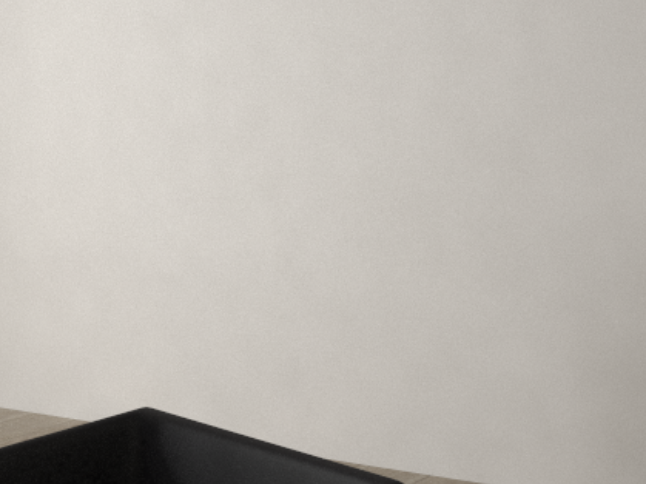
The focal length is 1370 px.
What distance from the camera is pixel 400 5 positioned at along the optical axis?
3.60m

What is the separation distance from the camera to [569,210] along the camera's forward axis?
11.1 ft

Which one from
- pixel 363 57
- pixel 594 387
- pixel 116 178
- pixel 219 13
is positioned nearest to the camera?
pixel 594 387

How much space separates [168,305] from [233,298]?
0.27 metres

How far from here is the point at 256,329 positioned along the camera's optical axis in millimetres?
4014

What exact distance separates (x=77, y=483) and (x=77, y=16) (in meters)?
2.71

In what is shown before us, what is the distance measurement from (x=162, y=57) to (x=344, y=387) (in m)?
1.14

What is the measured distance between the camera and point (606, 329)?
3.35 meters

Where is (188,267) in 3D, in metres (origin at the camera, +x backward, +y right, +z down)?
(-4.15, -0.41, 0.08)

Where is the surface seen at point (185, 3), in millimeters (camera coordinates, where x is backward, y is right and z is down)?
(-4046, -411, -713)

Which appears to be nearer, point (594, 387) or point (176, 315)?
point (594, 387)

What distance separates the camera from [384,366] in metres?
3.75

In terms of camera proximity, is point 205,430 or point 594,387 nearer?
point 205,430

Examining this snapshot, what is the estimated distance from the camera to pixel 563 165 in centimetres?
337

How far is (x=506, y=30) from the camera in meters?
3.42

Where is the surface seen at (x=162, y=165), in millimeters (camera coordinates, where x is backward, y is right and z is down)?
(-4172, -491, -234)

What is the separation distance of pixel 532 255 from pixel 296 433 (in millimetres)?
946

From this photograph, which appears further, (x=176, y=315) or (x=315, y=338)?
(x=176, y=315)

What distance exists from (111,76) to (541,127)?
1.51 meters

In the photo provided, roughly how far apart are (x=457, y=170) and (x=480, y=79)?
0.25m

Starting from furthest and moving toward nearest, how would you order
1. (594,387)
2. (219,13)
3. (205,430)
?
(219,13) → (594,387) → (205,430)

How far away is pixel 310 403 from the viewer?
392 centimetres

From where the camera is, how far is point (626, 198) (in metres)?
3.28
